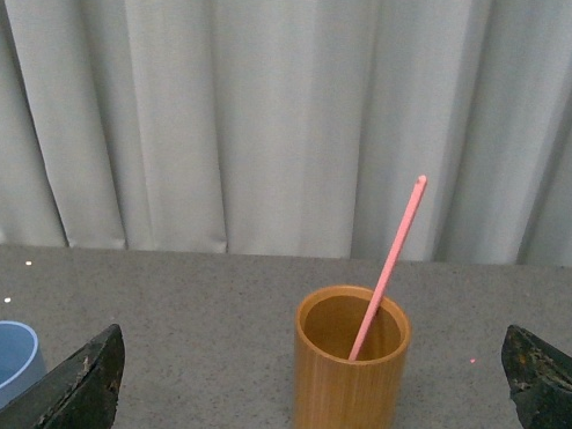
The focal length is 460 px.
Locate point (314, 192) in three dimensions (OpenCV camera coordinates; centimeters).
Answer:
(3.5, -2.7, 57.9)

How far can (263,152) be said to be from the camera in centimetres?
57.4

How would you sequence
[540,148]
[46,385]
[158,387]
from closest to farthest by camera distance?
[46,385] < [158,387] < [540,148]

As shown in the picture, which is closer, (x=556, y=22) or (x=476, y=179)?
(x=556, y=22)

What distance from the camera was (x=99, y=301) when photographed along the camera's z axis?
0.535 meters

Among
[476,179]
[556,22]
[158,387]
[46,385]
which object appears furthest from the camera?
[476,179]

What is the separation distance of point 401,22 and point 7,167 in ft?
1.672

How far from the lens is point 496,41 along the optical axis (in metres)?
0.543

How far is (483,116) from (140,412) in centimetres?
51.6

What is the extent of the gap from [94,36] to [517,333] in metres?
0.544

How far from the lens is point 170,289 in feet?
1.820

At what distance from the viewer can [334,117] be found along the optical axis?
0.536 metres

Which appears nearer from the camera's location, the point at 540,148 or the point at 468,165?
the point at 540,148

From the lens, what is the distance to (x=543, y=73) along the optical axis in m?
0.530

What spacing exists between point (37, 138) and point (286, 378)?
16.49 inches

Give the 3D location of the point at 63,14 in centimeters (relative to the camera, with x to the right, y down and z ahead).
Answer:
(-23.4, -21.0, 47.9)

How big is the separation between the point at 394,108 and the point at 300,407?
375mm

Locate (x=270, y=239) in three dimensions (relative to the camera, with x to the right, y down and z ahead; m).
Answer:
(-0.022, 0.035, 0.631)

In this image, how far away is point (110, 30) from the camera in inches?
20.15

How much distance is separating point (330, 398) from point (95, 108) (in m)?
0.426

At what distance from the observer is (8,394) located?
30.2 centimetres

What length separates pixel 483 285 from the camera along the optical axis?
58.2 centimetres
